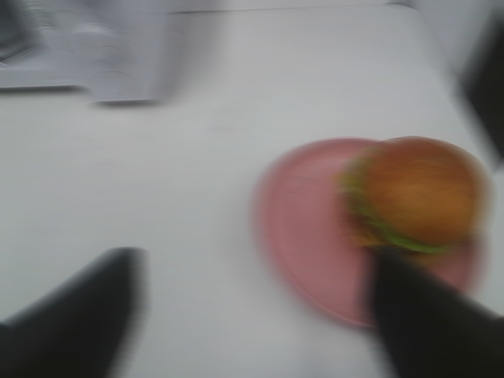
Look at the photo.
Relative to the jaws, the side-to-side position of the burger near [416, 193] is 12.3 cm to the right.
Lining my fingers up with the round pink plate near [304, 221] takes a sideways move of 5.8 cm to the right.
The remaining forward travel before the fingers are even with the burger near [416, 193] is 15.9 cm.
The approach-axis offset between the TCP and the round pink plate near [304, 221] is 25.1 cm.
